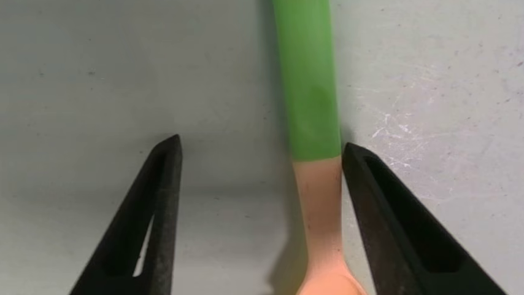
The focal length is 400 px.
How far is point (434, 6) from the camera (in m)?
0.111
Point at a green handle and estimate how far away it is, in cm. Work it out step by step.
Pixel: (319, 122)
Endpoints: (279, 53), (333, 48)
Size in the image = √((333 − 279)² + (53 − 48)²) = 54 px
Real size ≈ 1.4 cm
Depth = focal length × real size / size in the image = 400 × 1.4 / 54 = 10.4 cm
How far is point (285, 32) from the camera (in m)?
0.102
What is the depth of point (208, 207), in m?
0.133
